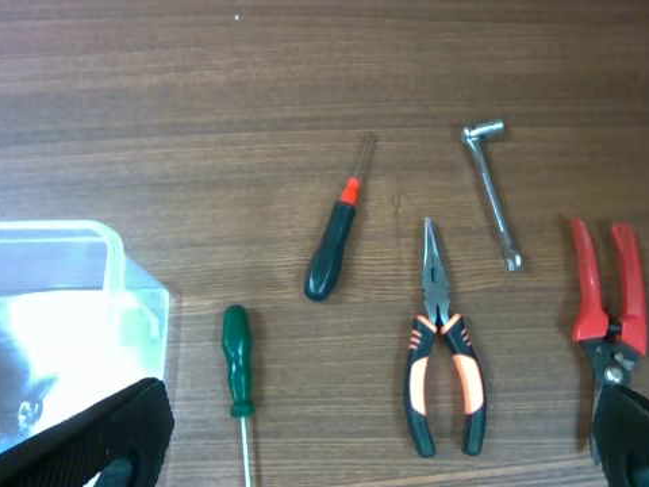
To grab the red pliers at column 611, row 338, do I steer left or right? Right.
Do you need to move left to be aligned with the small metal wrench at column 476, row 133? No.
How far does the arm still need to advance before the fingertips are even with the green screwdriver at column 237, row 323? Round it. 17 centimetres.
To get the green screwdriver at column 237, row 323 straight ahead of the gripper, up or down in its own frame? Down.
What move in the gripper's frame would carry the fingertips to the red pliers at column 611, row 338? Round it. Right by 16 centimetres / down by 12 centimetres / forward by 18 centimetres.
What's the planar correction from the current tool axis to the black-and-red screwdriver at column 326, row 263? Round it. Left by 4 centimetres / down by 7 centimetres.
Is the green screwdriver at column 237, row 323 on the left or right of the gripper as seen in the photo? Left.
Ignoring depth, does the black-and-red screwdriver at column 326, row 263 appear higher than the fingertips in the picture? Yes.
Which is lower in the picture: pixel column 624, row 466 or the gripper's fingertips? Pixel column 624, row 466.
